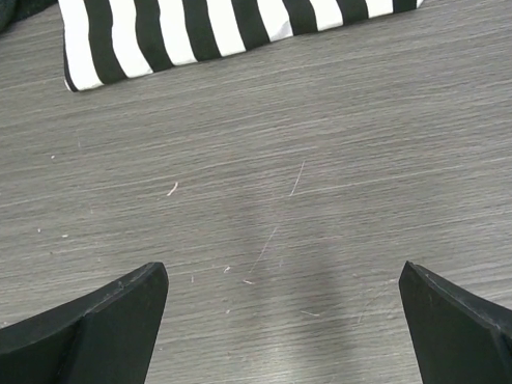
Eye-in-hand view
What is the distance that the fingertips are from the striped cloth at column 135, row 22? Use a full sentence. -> The Euclidean distance from the gripper fingertips to the striped cloth at column 135, row 22 is 262 mm.
